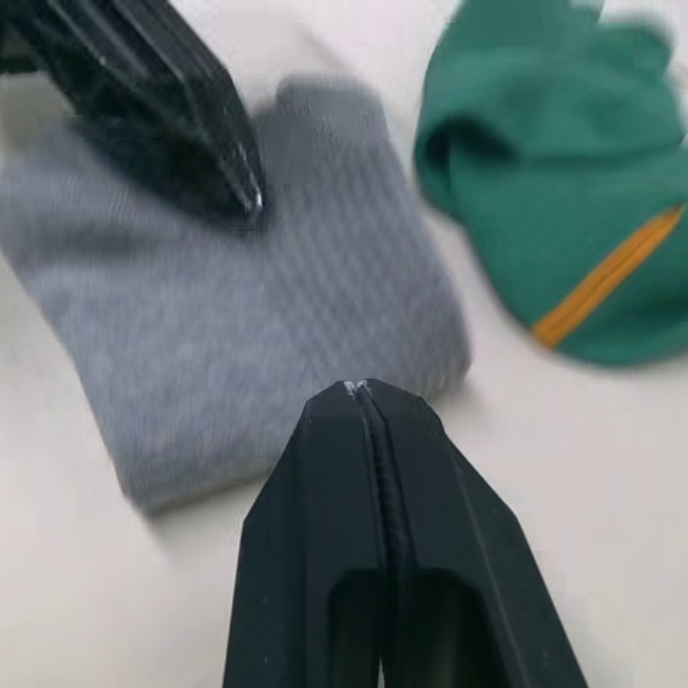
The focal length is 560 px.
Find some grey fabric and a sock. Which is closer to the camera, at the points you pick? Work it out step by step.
Grey fabric: at (199, 328), depth ≈ 12.2 cm
Sock: at (619, 237), depth ≈ 14.5 cm
Compare the depths: 12.2 < 14.5
Closer: grey fabric
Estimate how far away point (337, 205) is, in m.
0.141
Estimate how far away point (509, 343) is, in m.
0.149
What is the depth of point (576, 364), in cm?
14.7
